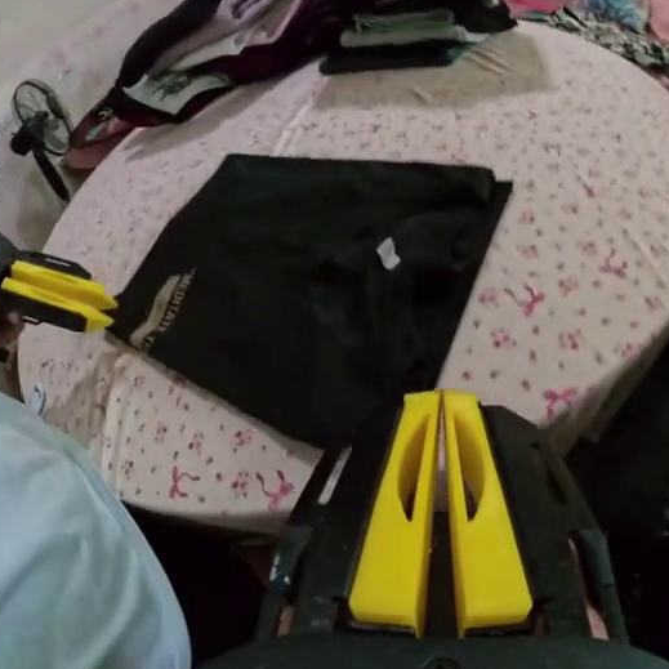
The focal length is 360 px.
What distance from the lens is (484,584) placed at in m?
0.052

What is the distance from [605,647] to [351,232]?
13.40 inches

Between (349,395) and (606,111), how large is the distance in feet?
1.678

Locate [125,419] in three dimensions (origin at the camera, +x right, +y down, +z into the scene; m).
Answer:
(-0.206, 0.072, 0.325)

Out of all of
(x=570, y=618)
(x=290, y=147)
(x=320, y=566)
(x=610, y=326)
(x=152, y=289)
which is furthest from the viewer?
(x=290, y=147)

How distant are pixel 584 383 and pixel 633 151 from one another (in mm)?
330

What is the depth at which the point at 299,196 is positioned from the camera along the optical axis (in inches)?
15.67

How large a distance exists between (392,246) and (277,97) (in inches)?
20.28

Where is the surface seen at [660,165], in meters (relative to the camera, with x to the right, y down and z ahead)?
(0.349, -0.219, 0.281)

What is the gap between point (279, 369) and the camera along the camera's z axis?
28.1 cm

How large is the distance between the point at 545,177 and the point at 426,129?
168 millimetres

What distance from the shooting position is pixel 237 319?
32.7 centimetres

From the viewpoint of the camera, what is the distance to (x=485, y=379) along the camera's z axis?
0.735 feet

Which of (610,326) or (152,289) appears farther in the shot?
(152,289)

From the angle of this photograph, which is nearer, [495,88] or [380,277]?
[380,277]

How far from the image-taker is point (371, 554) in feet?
0.207

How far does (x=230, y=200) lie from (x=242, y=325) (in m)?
0.205

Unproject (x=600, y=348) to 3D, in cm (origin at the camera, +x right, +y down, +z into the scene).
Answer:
(18.3, 0.4, 20.6)

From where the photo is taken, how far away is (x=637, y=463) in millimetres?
431

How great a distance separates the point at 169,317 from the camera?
1.174 ft

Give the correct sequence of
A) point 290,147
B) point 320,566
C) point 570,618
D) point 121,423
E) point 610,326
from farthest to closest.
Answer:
point 290,147
point 121,423
point 610,326
point 320,566
point 570,618

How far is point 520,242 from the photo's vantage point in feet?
0.900

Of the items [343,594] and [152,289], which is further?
[152,289]
